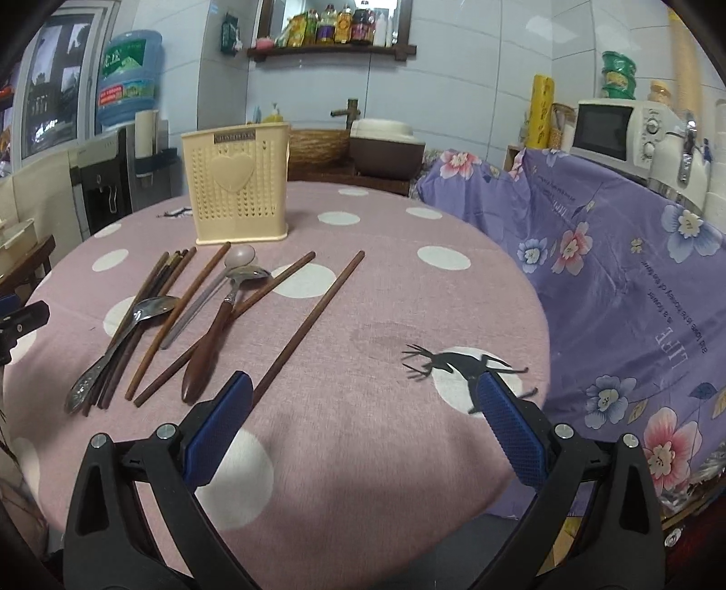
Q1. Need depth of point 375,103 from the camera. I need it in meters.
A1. 1.047 m

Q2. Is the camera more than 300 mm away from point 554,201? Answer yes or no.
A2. Yes

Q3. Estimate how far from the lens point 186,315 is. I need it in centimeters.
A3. 21.3 cm

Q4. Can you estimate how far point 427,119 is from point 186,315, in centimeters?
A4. 126.1 cm

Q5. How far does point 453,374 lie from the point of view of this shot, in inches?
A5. 7.4 in

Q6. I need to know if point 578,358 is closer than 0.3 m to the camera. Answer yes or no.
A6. No

